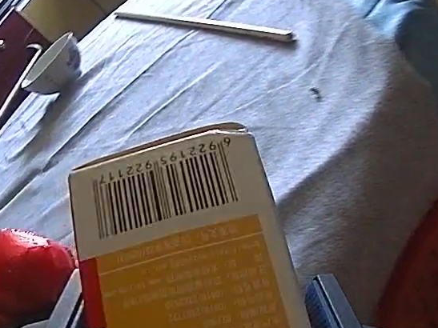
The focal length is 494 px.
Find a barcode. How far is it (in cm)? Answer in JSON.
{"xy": [164, 198], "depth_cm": 10.7}
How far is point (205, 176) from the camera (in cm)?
10.8
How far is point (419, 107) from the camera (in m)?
0.249
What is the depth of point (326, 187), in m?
0.250
